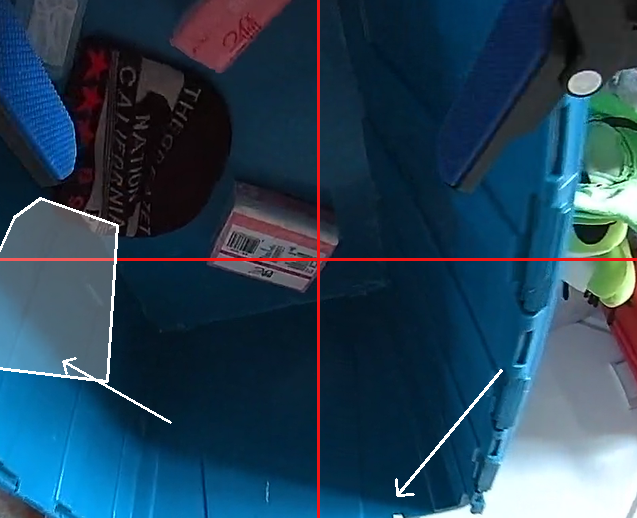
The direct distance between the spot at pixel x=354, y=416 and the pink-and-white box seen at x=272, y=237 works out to 20.7 centimetres.
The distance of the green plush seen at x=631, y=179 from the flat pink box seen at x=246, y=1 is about 37.3 centimetres.
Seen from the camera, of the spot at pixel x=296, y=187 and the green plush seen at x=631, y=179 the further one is the spot at pixel x=296, y=187.
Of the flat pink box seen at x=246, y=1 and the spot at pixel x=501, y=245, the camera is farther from the flat pink box seen at x=246, y=1.
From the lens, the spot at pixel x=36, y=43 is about 35.1 centimetres away.
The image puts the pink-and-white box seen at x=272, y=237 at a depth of 48.5 centimetres.
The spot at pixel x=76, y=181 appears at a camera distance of 42.0 centimetres.
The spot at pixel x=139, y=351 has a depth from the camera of 55.9 centimetres.
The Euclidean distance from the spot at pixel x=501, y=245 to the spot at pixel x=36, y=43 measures 40.1 centimetres.
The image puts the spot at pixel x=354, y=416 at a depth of 50.1 centimetres.
